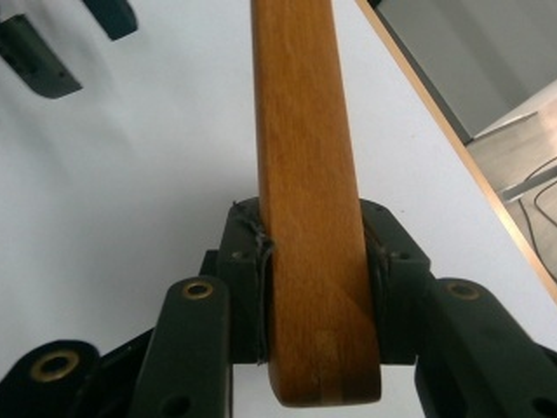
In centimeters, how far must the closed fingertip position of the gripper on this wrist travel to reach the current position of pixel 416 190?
27.1

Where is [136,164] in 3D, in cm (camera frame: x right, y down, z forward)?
(-8.9, -2.8, 23.7)

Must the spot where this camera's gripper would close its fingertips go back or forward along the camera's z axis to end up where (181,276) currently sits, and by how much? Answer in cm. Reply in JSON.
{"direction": "forward", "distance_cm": 11.0}

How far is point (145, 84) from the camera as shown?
10.42 inches

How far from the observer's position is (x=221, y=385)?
0.166 feet

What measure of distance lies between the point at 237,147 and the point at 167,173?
0.06 metres

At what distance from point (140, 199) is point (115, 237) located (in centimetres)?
2.8

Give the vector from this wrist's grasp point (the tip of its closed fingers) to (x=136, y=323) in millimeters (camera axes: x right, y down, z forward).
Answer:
(-83, 54, 88)

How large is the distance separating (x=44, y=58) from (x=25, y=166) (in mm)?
65

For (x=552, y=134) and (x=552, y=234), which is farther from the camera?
(x=552, y=134)

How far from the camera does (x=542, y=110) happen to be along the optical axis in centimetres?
223.4

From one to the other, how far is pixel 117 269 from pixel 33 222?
0.05 m

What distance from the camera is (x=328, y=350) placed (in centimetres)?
7.8

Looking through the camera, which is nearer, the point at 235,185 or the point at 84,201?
the point at 84,201

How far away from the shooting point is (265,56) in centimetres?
10.3

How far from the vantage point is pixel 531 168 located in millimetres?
1872

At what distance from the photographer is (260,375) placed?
21.5 cm

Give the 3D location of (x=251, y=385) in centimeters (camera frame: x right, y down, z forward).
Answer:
(-1.5, 9.9, 21.0)

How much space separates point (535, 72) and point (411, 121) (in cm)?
132.9

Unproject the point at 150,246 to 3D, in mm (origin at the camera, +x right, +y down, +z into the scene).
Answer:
(-75, 22, 220)

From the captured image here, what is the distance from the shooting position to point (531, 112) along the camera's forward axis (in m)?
1.90

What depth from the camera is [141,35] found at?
0.28 meters

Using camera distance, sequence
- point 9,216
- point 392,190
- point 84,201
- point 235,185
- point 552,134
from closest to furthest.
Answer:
1. point 9,216
2. point 84,201
3. point 235,185
4. point 392,190
5. point 552,134

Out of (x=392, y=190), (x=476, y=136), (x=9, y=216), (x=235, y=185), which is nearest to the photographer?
(x=9, y=216)

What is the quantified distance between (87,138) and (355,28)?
12.89 inches

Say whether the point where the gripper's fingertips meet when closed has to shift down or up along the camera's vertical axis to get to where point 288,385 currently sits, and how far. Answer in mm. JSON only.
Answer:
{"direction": "down", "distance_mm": 29}

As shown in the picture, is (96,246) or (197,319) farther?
(96,246)
